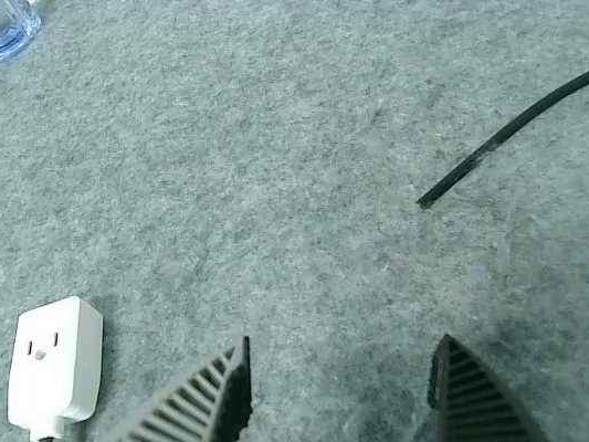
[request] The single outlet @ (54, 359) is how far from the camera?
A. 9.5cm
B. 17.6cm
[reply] B
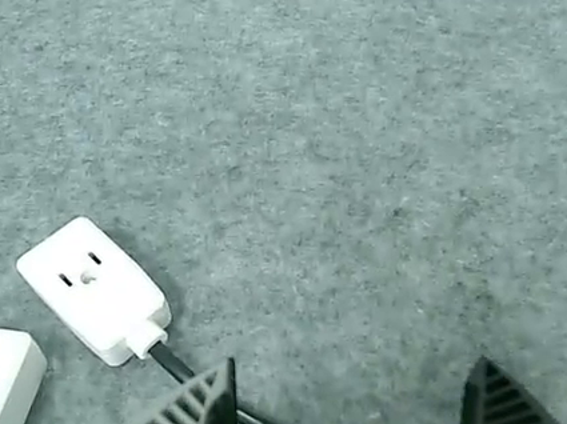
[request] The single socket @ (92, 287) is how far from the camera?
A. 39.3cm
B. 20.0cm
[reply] B
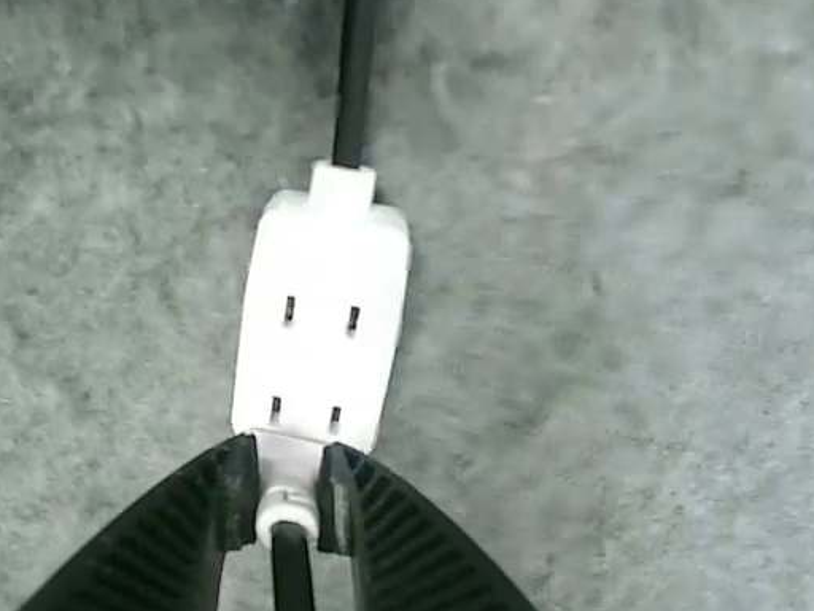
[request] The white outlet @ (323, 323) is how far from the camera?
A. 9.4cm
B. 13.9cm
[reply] B
